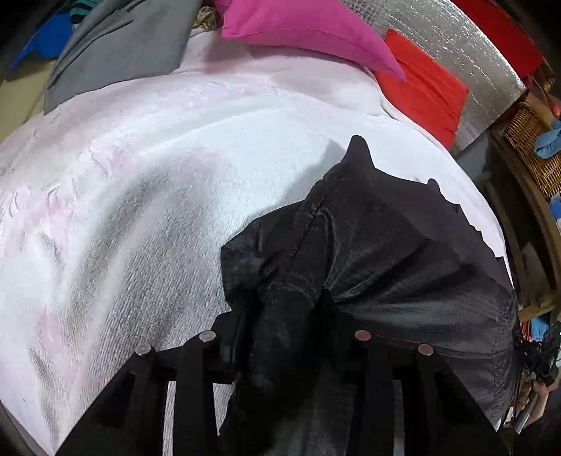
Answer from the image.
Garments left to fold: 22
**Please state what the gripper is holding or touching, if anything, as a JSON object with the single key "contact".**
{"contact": "black fabric item"}

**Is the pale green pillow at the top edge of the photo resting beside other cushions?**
The pillow at the top edge is beside other cushions, but it is bright magenta rather than pale green.

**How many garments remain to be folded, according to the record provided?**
According to the record, 22 garments remain to be folded.

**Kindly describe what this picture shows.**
The picture shows a crumpled black fabric item at the gripper, lying on a pale, fuzzy covering with faint pink patches, with colourful cushions and a wicker basket in the background.

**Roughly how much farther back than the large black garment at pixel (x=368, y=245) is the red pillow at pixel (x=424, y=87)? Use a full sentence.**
Relative to the camera, the red pillow at pixel (x=424, y=87) is deeper than the large black garment at pixel (x=368, y=245) by 35.2 centimeters.

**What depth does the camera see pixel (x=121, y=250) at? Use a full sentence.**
The photo places pixel (x=121, y=250) at a depth of 10.8 centimeters.

